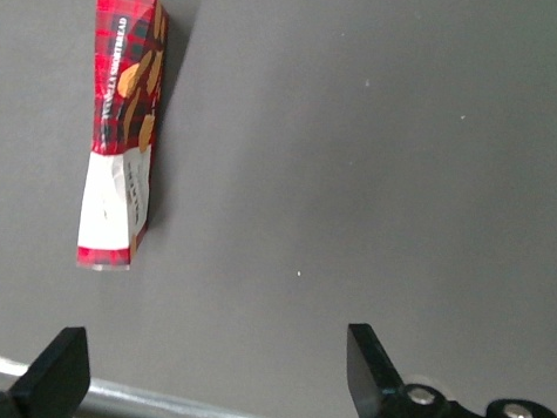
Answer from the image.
Say the depth of the spot at (18, 36). Answer in cm. Round it. Don't use digits.
Thirty-nine centimetres
Where in the image can you see the printed cardboard red cookie box?
(124, 122)
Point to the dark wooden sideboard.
No dark wooden sideboard in this image
